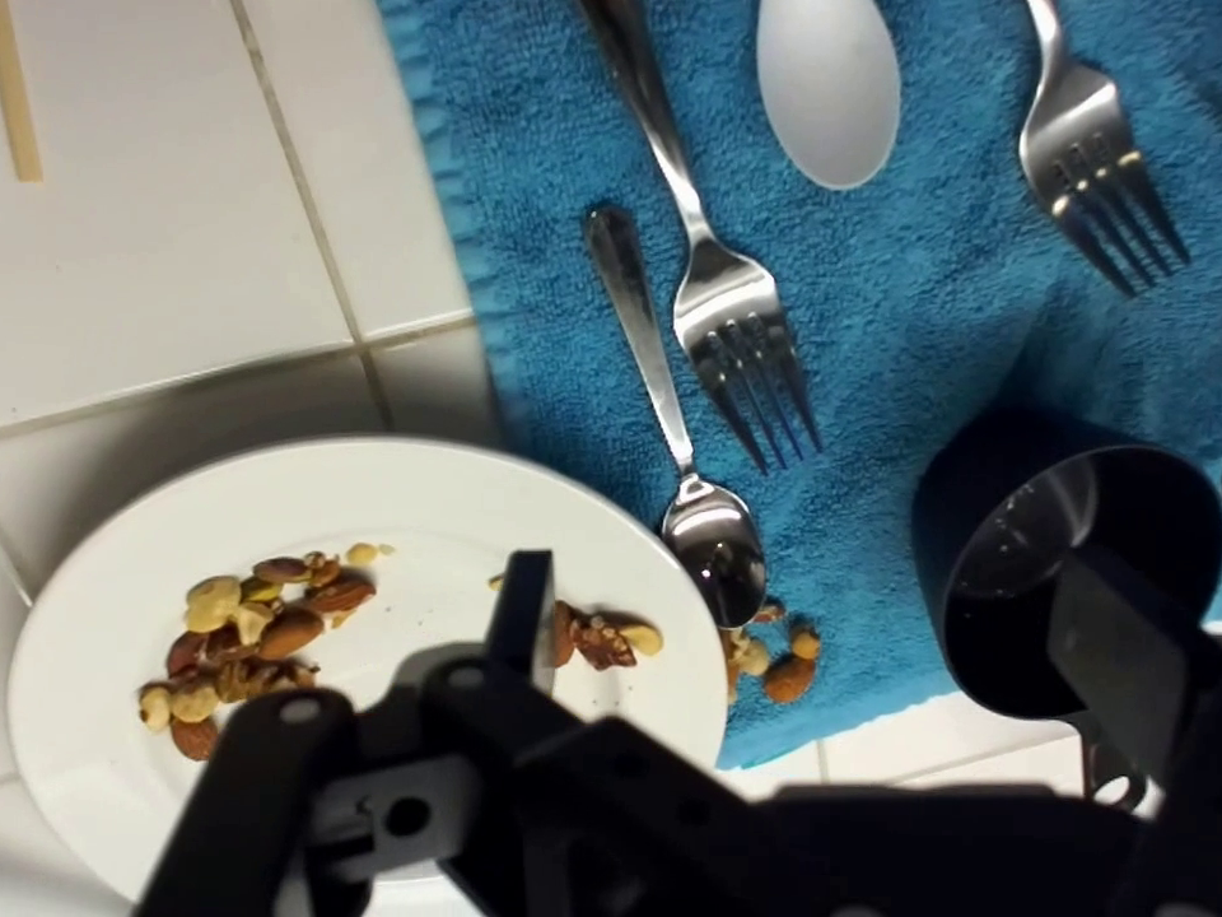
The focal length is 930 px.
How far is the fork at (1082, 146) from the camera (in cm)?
23.9
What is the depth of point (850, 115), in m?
0.23
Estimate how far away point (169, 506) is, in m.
0.24
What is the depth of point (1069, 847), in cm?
8.8
